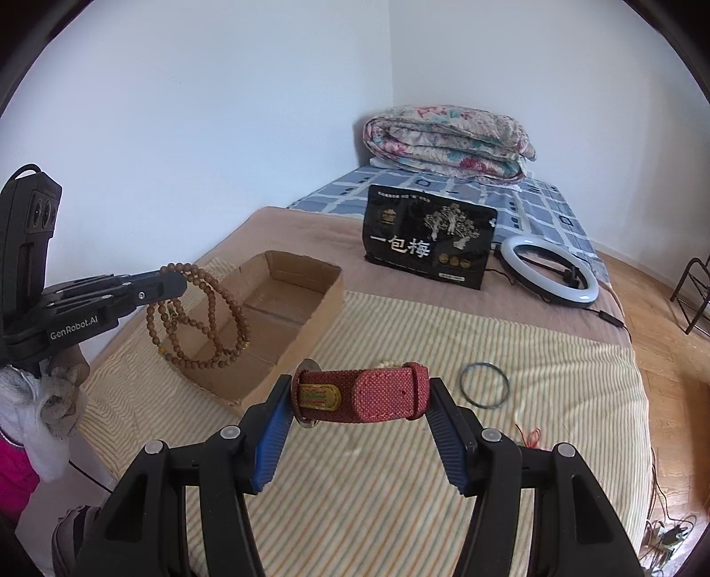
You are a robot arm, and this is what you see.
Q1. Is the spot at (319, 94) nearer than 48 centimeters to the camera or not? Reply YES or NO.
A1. NO.

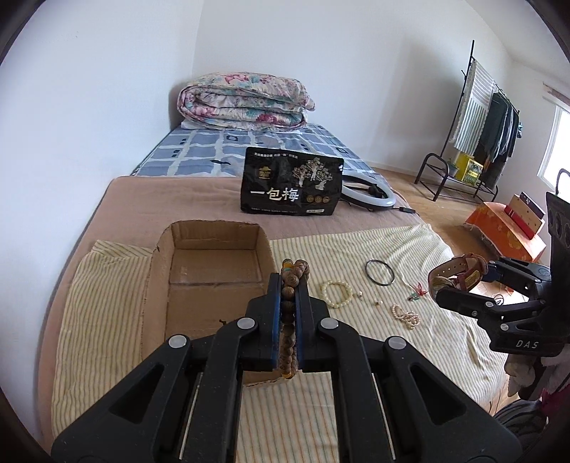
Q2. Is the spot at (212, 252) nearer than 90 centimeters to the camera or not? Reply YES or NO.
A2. YES.

